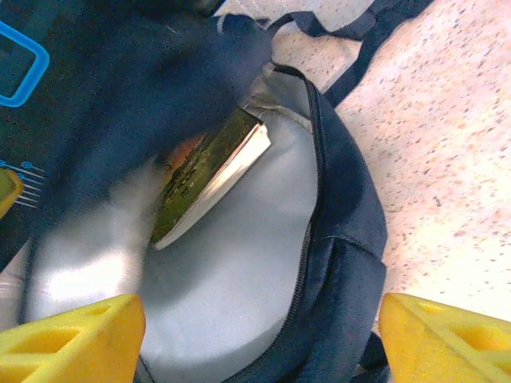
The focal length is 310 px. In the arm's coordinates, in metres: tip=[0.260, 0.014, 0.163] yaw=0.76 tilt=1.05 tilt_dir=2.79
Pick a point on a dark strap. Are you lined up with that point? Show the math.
Dark strap: pixel (364, 52)
Going straight down, the gripper lands at: (406, 324)
Error right in the image ~ 0.011 m, ignoring height (the point only appears left of the landing spot because of the viewpoint)
Error up in the image ~ 0.232 m
Image right, in the arm's axes = (cos(yaw), sin(yaw)) = (cos(0.76), sin(0.76)) = (0.725, 0.689)
Image up, in the arm's axes = (-sin(yaw), cos(yaw)) = (-0.689, 0.725)
Move = error right * image right + error up * image up = 0.011 * (0.725, 0.689) + 0.232 * (-0.689, 0.725) = (-0.152, 0.176) m
New position = tip + move = (0.260, 0.014) + (-0.152, 0.176) = (0.108, 0.190) m
Length of the move = sqrt((-0.152)**2 + 0.176**2) = 0.233 m
Lined up (within 0.02 m)? 0.233 >= 0.02, so no
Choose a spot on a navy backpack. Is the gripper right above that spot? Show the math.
Navy backpack: pixel (343, 239)
Going straight down, the gripper lands at: (406, 324)
Error right in the image ~ -0.005 m
Error up in the image ~ 0.041 m
Image right, in the arm's axes = (cos(yaw), sin(yaw)) = (cos(0.76), sin(0.76)) = (0.725, 0.689)
Image up, in the arm's axes = (-sin(yaw), cos(yaw)) = (-0.689, 0.725)
Move = error right * image right + error up * image up = -0.005 * (0.725, 0.689) + 0.041 * (-0.689, 0.725) = (-0.032, 0.026) m
New position = tip + move = (0.260, 0.014) + (-0.032, 0.026) = (0.228, 0.040) m
Length of the move = sqrt((-0.032)**2 + 0.026**2) = 0.041 m
Lined up (within 0.02 m)? 0.041 >= 0.02, so no
